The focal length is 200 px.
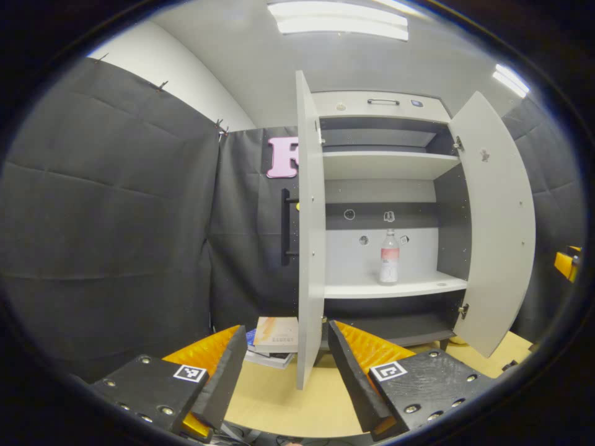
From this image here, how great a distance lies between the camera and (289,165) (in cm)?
133.0

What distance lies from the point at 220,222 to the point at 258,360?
36.62 inches

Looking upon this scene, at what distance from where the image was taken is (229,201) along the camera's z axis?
3.933 ft

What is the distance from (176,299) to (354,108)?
1.246 meters

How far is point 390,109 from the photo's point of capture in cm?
53.1

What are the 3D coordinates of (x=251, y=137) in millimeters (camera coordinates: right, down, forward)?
(-341, -751, 1375)

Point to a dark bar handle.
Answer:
[286, 227]

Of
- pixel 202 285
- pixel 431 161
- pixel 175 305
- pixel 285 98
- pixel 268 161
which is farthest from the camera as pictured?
pixel 285 98

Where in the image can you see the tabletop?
[282,402]

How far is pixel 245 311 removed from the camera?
1044 mm

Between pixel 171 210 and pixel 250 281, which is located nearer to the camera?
pixel 171 210

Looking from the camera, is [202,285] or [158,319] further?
[202,285]

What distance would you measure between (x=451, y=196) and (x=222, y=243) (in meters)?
1.231

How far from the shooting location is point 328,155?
0.625 metres

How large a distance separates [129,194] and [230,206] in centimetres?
64.6

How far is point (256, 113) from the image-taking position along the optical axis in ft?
10.217

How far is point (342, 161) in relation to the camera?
67.0cm

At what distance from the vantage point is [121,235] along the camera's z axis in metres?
0.568

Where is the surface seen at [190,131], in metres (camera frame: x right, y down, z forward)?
(-0.643, -0.646, 0.969)
